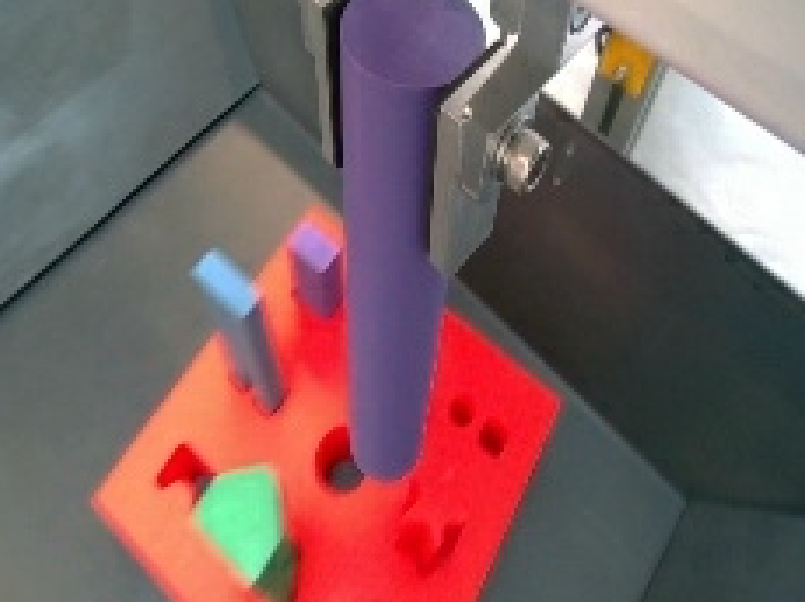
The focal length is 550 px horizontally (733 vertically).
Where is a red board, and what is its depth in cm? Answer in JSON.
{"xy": [418, 554], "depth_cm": 33.5}
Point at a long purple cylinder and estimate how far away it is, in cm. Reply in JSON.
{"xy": [404, 43], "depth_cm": 12.4}
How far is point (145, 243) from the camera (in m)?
0.503
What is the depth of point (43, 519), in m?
0.401
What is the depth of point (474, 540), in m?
0.351
